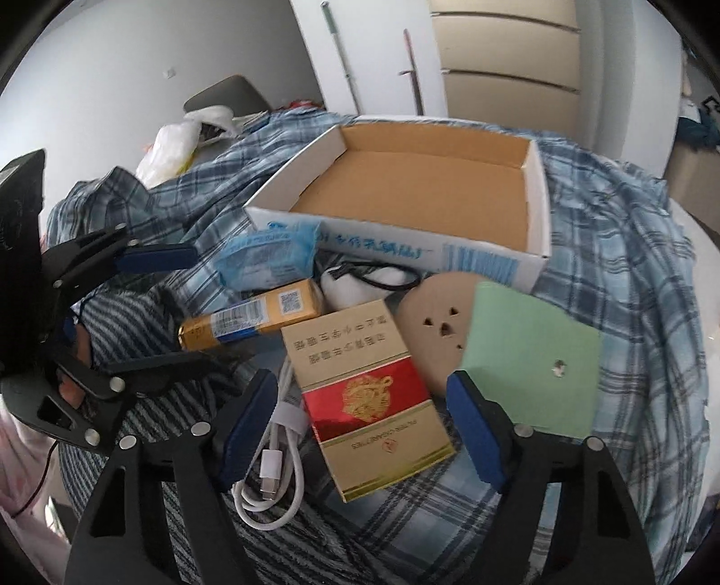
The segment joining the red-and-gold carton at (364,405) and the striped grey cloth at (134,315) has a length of 21.4 centimetres.
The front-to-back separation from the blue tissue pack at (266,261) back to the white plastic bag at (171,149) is 16.4 centimetres.
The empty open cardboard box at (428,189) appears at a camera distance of 24.8 centimetres.
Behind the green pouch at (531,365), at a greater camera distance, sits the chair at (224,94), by 65.1 centimetres.
